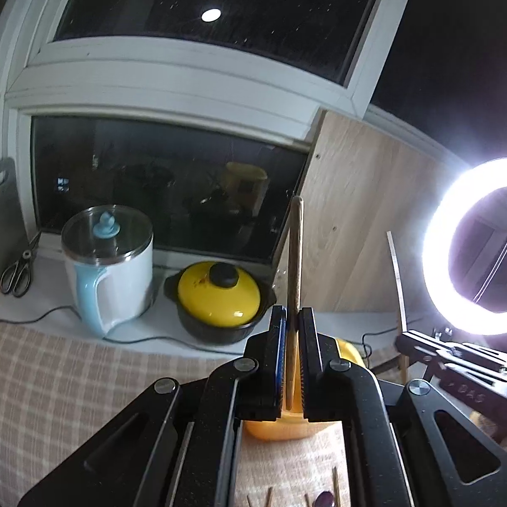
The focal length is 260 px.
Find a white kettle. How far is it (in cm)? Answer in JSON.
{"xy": [107, 242], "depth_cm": 32.0}
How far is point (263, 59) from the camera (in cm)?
32.9
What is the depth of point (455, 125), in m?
0.521
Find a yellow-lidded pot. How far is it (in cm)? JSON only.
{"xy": [221, 295], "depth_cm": 39.4}
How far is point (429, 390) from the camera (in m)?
0.062
